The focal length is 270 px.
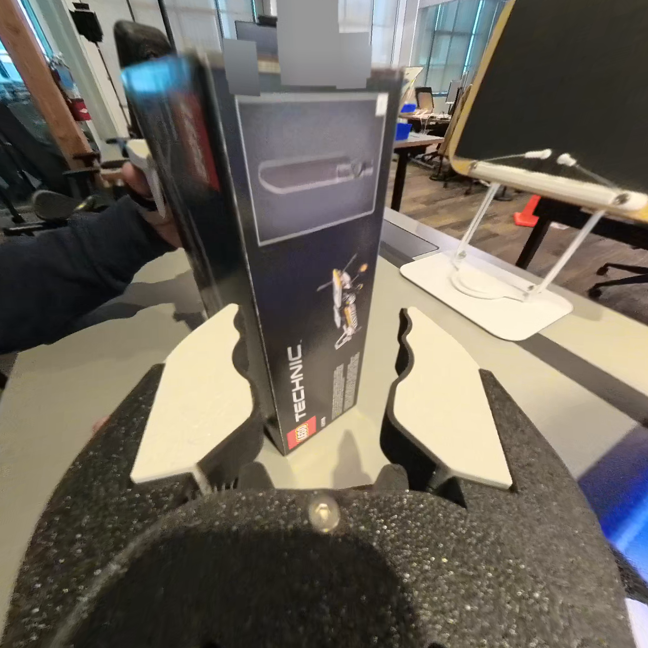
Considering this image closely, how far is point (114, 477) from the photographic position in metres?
0.06

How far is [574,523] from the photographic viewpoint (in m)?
0.05

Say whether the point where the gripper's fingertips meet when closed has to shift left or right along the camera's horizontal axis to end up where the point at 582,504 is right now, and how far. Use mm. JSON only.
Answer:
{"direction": "right", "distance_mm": 54}

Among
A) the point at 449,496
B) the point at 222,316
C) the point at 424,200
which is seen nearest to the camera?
the point at 449,496

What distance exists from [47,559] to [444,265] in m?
0.55

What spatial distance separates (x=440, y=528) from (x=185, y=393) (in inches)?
2.71

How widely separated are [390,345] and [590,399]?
216 millimetres

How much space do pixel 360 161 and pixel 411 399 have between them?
0.11 m

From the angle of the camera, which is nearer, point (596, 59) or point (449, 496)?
point (449, 496)

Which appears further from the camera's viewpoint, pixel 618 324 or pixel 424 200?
pixel 424 200

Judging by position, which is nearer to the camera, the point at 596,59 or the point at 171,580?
the point at 171,580

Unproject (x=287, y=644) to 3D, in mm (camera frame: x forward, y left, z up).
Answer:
(37, 5, -43)

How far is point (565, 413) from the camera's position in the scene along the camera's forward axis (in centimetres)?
28.0

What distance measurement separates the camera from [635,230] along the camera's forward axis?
1172 mm

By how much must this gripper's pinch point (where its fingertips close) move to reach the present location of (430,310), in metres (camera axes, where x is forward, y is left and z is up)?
(0.264, -0.161, 0.011)

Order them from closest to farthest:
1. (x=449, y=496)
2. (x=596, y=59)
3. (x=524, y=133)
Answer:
(x=449, y=496)
(x=596, y=59)
(x=524, y=133)

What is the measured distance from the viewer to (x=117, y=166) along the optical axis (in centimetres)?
153.3

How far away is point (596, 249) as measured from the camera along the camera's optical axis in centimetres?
234.3

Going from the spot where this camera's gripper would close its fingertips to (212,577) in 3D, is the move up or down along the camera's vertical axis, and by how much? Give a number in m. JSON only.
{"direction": "down", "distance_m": 0.048}

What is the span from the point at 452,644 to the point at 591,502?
0.29 metres

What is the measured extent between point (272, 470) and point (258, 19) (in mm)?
6587

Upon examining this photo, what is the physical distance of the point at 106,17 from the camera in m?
3.82

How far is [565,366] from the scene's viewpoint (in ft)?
1.07

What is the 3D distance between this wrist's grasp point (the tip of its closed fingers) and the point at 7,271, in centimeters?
41.3

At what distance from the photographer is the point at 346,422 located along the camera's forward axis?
0.900 ft

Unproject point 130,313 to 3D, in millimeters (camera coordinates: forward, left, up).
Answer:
(410, 292, 17)

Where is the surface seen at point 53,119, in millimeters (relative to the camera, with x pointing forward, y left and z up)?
(2033, 2026, 1531)
